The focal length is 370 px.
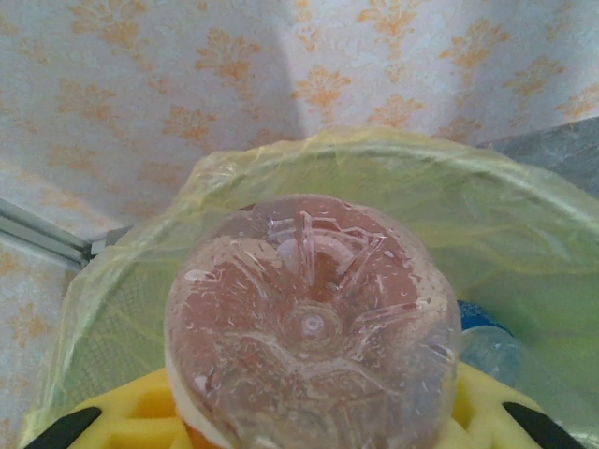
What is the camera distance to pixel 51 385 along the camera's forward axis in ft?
0.531

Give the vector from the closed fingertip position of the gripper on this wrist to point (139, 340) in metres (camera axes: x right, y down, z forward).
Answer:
(-0.086, 0.028, 0.106)

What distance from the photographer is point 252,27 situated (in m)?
0.293

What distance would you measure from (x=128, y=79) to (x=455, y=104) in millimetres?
330

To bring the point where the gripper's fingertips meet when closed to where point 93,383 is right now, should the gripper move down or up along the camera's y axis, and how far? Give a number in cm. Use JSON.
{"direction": "down", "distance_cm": 4.2}

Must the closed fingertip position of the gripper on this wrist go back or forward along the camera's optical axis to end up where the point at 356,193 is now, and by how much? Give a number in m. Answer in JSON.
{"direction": "forward", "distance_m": 0.103}

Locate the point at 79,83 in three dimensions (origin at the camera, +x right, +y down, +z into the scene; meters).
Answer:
(-0.190, -0.125, 0.321)

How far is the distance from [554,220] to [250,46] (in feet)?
0.862

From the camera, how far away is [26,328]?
1.585 feet

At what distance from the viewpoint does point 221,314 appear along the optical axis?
2.62 inches

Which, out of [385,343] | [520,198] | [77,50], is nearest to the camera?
[385,343]

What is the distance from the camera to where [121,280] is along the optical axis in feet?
0.593

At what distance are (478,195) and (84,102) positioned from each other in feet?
1.131

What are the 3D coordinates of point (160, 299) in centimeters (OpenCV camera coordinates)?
(-7.4, 4.1, 20.2)

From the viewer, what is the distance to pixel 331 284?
0.074 m

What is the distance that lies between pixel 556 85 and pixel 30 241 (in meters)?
0.672

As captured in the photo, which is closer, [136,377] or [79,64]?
[136,377]

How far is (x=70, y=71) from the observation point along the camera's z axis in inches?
12.20

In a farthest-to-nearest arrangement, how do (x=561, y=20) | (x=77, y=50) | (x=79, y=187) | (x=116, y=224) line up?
1. (x=116, y=224)
2. (x=79, y=187)
3. (x=561, y=20)
4. (x=77, y=50)

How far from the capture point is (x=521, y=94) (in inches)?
15.50

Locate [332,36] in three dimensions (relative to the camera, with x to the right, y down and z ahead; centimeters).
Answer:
(3.2, -15.9, 30.7)

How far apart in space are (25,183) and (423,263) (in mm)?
505

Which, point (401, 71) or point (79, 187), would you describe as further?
point (79, 187)

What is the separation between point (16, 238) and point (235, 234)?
21.08 inches

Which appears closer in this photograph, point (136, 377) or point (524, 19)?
point (136, 377)

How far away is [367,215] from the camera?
0.271ft

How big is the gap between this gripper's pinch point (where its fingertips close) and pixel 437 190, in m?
0.115
